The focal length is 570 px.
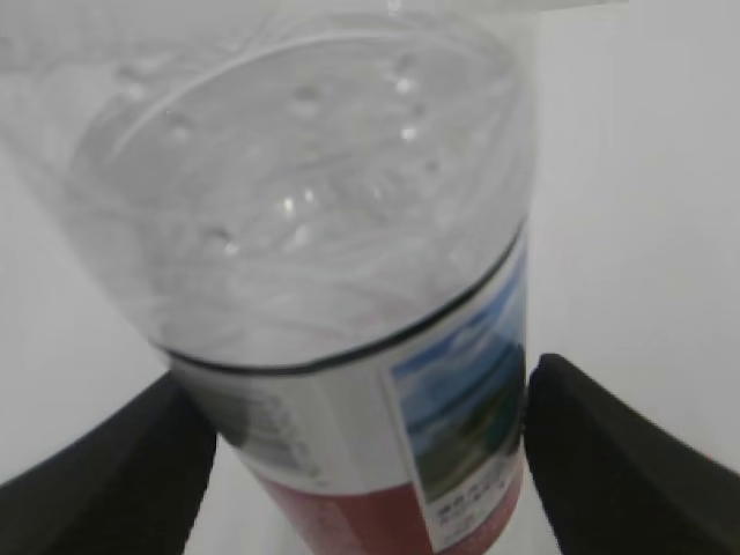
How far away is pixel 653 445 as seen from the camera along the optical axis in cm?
8.1

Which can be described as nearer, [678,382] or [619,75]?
[678,382]

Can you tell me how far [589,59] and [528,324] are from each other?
191mm

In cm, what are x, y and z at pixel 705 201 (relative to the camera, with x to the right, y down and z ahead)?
(13.7, -2.3, 23.5)

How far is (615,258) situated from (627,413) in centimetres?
14.6

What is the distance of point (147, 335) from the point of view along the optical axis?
23.3 cm

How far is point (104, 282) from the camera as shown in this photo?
263 millimetres

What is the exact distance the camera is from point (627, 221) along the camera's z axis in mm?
235

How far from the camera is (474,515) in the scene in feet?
0.357

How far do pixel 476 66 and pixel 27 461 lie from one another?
0.961ft

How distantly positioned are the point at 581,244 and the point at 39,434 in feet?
0.722

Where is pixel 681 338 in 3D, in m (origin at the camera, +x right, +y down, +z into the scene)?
(0.105, 0.028, 0.194)

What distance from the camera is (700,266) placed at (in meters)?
0.213

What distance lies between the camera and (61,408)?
21.8 cm

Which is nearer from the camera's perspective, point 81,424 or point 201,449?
point 201,449

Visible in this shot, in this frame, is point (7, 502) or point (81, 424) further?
point (81, 424)

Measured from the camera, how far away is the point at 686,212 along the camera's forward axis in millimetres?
233

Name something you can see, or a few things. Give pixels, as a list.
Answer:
- Nongfu Spring water bottle (347, 289)
